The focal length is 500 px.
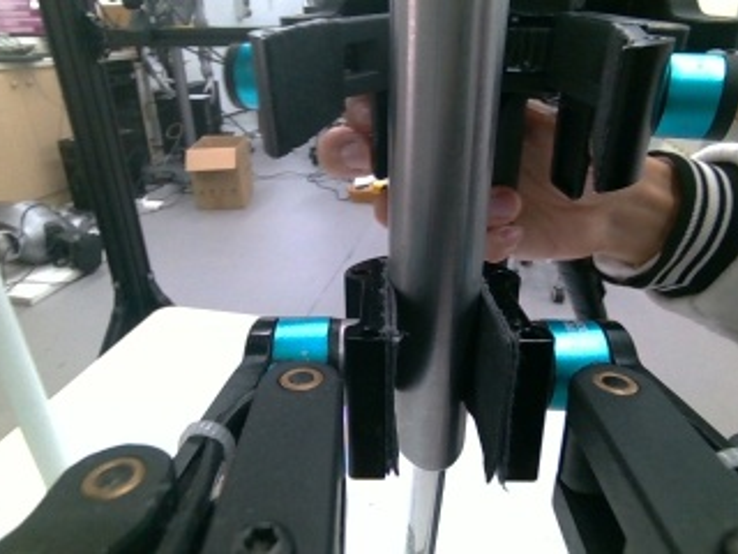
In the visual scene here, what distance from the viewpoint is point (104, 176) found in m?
1.26

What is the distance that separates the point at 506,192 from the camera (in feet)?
0.59

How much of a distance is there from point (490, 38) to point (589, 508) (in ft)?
0.23

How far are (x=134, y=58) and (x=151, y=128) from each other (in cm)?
43.6

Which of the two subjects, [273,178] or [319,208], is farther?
[273,178]

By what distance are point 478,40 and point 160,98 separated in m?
3.83

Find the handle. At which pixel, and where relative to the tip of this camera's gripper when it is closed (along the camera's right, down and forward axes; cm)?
(443, 174), offset (0.0, -2.3, -3.5)

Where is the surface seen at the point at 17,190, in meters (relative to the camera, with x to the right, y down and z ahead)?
(-1.837, -0.452, 2.631)

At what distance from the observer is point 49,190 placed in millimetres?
2830

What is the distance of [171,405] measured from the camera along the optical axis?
0.55 meters

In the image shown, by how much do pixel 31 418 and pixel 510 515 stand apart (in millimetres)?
364

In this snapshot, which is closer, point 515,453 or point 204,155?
point 515,453

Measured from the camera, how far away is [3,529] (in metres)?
0.40

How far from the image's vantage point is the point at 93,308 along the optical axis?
6.450ft

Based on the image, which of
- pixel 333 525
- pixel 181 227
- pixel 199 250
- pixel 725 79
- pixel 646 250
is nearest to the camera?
pixel 333 525

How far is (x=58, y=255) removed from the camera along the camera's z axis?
2.21 m

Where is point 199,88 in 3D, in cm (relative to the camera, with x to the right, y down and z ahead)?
(-120.6, -134.0, 357.7)

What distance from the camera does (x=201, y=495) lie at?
0.06m
